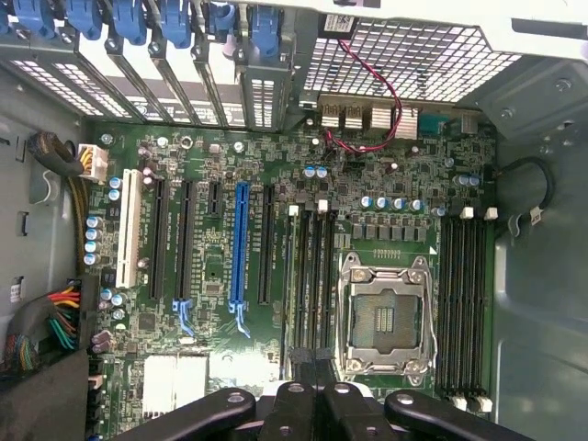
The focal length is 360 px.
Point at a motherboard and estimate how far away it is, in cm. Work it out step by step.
Position in the image: (250, 250)
Edge pixels: (101, 281), (443, 277)
Size in the image = √((443 - 101)² + (281 - 277)²) = 342 px
Actual size ≈ 26.6 cm
Distance from the camera = focal length · actual size / size in the image = 360 · 26.6 / 342 = 28.0 cm
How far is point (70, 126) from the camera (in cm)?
25.8
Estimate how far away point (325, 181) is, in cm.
29.1
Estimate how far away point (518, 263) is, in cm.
27.8
